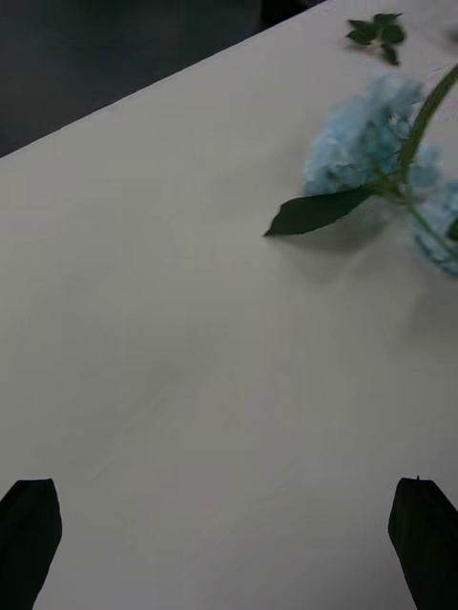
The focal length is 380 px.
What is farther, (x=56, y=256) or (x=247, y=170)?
(x=247, y=170)

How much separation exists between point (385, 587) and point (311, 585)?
0.049m

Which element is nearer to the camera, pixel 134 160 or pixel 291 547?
pixel 291 547

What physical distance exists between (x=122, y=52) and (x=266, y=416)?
210.6 cm

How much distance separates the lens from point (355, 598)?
23.5 centimetres

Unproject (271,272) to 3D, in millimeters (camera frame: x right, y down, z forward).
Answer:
(41, -30, 345)

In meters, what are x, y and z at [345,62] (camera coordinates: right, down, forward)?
(0.171, -0.350, 0.532)

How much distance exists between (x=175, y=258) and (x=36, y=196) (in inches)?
5.90

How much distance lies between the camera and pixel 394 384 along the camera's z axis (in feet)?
1.005

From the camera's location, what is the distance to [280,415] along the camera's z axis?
0.933 feet

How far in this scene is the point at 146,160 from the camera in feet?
1.296

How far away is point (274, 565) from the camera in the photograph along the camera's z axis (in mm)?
238

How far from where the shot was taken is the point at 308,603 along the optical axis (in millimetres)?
231

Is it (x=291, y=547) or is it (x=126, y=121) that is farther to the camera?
(x=126, y=121)

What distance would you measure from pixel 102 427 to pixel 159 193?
0.750 feet

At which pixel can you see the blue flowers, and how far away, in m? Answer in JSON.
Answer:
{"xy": [366, 144], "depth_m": 0.335}

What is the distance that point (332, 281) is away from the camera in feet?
1.141

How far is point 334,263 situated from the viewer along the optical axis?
0.358 m
